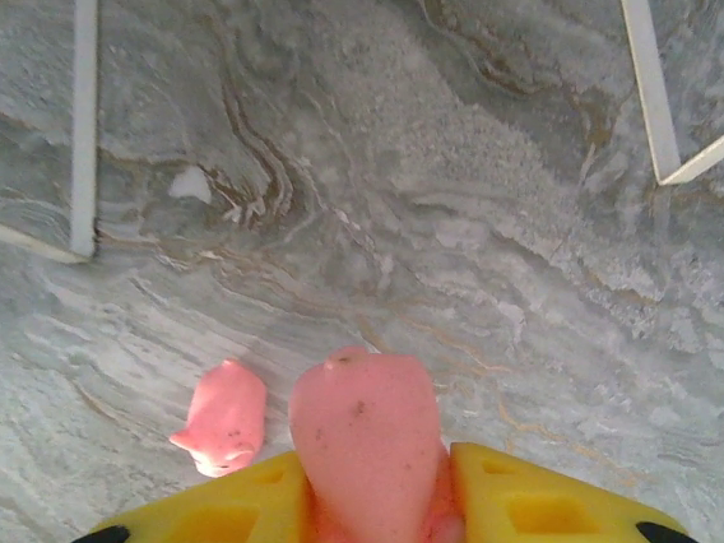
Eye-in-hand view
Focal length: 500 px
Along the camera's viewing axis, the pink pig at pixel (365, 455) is 0.073 m out.
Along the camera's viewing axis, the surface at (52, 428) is 0.231 m out.
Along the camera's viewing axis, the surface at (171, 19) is 0.269 m out.
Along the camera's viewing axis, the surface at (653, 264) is 0.222 m out.
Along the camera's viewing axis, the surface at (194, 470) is 0.221 m out.
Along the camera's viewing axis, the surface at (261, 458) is 0.219 m out.
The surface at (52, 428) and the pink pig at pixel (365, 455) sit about 0.218 m from each other.
